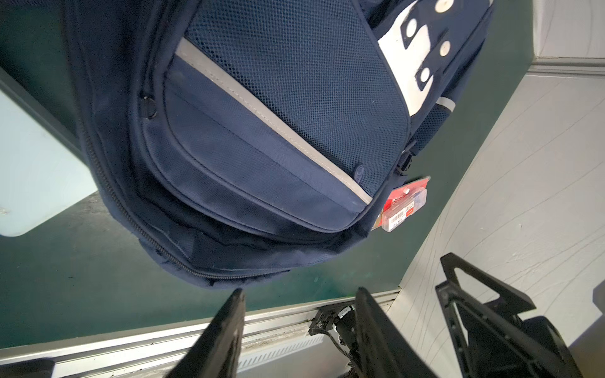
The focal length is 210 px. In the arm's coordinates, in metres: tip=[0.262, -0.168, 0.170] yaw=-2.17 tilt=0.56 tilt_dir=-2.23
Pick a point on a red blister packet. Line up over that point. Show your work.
Red blister packet: at (412, 189)
Spot straight below the gripper: (233, 201)
Gap right in the picture ≈ 0.391 m
Gap up in the picture ≈ -0.138 m (measured parallel to the ground, though from here the point appears above the landing spot)
Picture right, in the arm's axes = (cos(yaw), sin(yaw)) = (cos(-2.17), sin(-2.17)) = (-0.564, -0.826)
Picture up, in the arm's axes = (-sin(yaw), cos(yaw)) = (0.826, -0.564)
Move = gap right × picture right + gap up × picture up = 0.391 × (-0.564, -0.826) + (-0.138) × (0.826, -0.564) = (-0.335, -0.245) m
Target = tip + move = (0.262, -0.168) + (-0.335, -0.245) = (-0.073, -0.413) m
Length of the move = √((-0.335)² + (-0.245)²) = 0.415 m
Lined up already (within 0.02 m)? 0.415 ≥ 0.02, so no
